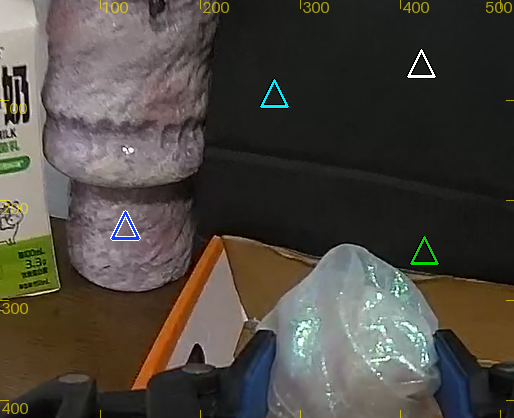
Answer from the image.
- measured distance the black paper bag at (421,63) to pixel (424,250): 12.3 cm
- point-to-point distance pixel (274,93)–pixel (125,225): 14.8 cm
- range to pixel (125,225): 40.5 cm
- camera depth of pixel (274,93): 34.3 cm
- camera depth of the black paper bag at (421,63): 31.5 cm
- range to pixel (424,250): 36.0 cm
